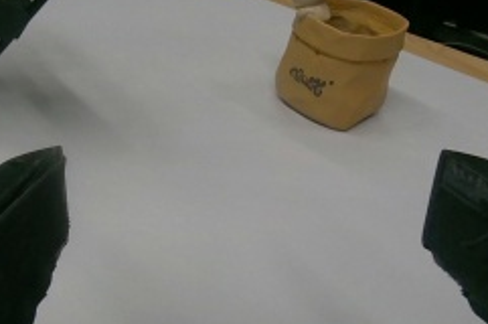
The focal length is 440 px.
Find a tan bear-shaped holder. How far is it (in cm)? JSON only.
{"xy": [343, 47], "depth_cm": 29.2}
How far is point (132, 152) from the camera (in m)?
0.305
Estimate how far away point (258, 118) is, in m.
0.342
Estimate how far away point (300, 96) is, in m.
0.334
